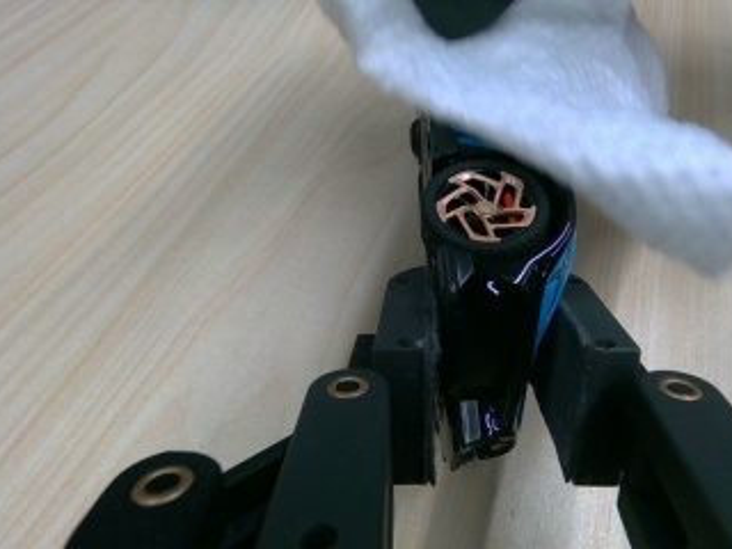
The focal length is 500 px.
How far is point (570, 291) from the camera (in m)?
0.088
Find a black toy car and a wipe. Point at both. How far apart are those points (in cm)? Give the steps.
Black toy car: at (497, 211), depth: about 8.0 cm
Wipe: at (694, 188), depth: about 7.6 cm
Offset in the image plane: about 3.0 cm
Depth offset = 8.0 - 7.6 = 0.4 cm
Distance = sqrt(offset in the image plane^2 + depth offset^2) = sqrt(3.0^2 + 0.4^2) = 3.0 cm
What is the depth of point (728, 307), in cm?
15.4
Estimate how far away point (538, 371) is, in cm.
9.2
